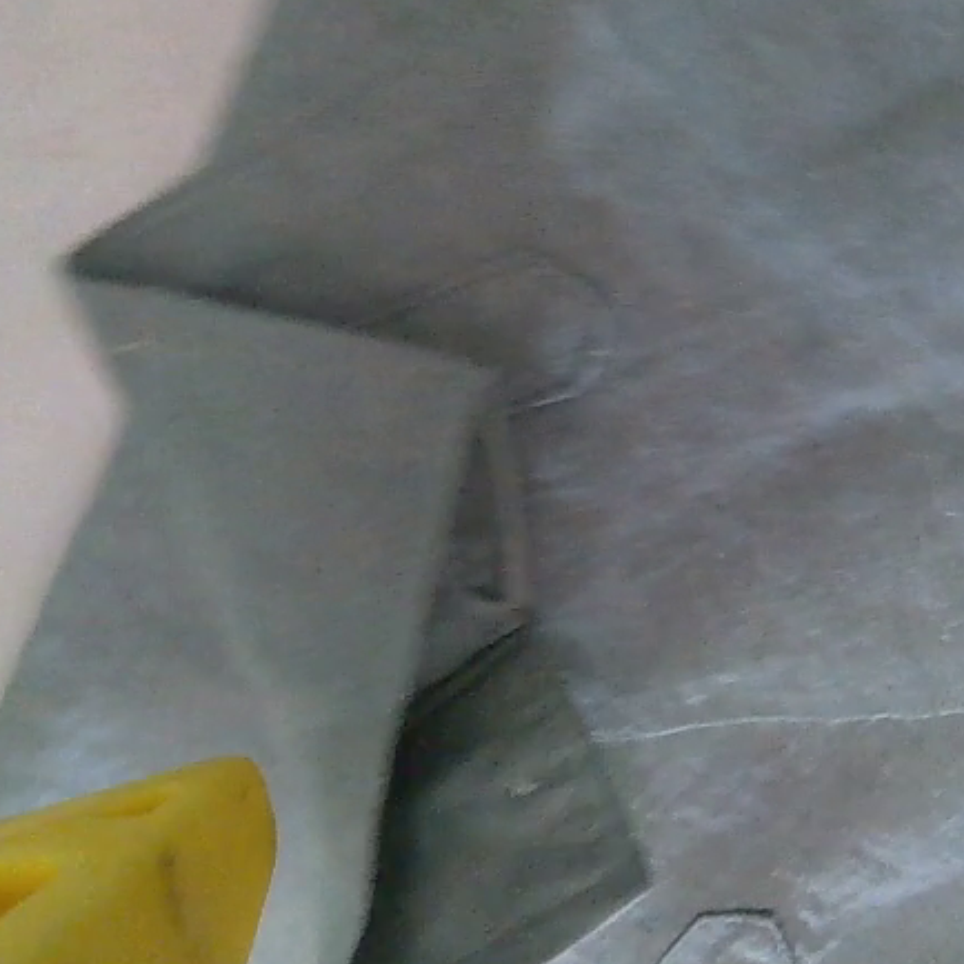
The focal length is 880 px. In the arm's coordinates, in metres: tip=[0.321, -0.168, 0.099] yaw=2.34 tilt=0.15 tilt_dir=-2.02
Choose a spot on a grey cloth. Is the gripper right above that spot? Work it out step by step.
Grey cloth: at (931, 483)
Going straight down, the gripper lands at: (642, 550)
Error right in the picture ≈ 0.051 m
Error up in the picture ≈ 0.014 m
Picture right, in the arm's axes = (cos(yaw), sin(yaw)) = (cos(2.34), sin(2.34)) = (-0.696, 0.718)
Picture up, in the arm's axes = (-sin(yaw), cos(yaw)) = (-0.718, -0.696)
Move = error right × picture right + error up × picture up = 0.051 × (-0.696, 0.718) + 0.014 × (-0.718, -0.696) = (-0.046, 0.027) m
New position = tip + move = (0.321, -0.168) + (-0.046, 0.027) = (0.275, -0.141) m
Length of the move = √((-0.046)² + 0.027²) = 0.053 m
Lined up (within 0.02 m)? 0.053 ≥ 0.02, so no
